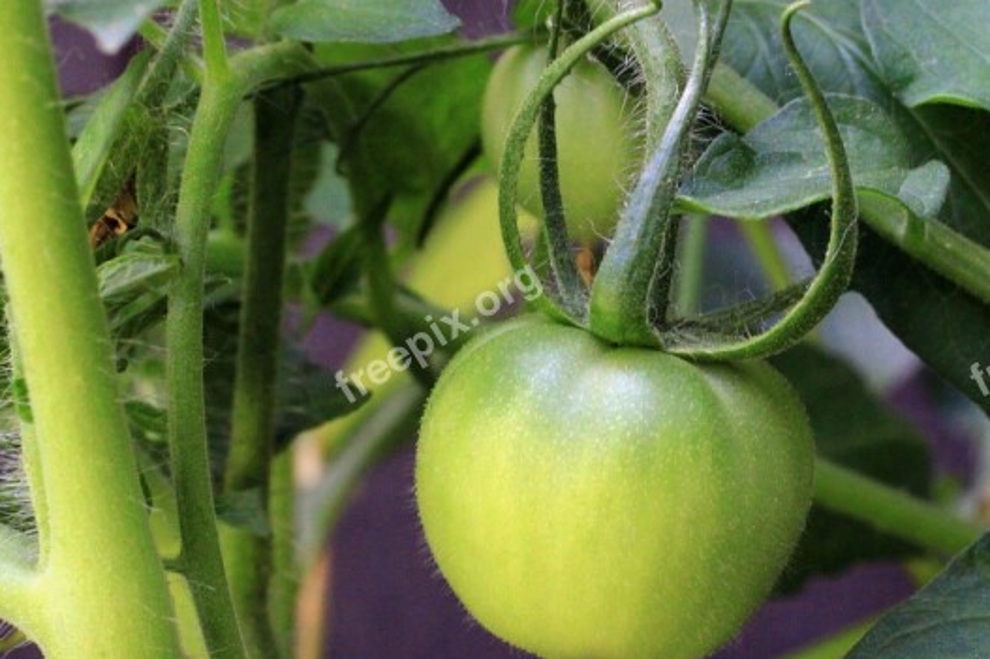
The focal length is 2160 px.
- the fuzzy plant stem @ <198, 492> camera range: 291 millimetres
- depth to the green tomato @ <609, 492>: 272 millimetres
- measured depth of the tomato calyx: 271 millimetres
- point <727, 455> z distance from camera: 275 millimetres
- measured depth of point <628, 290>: 275 millimetres
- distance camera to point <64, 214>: 254 millimetres
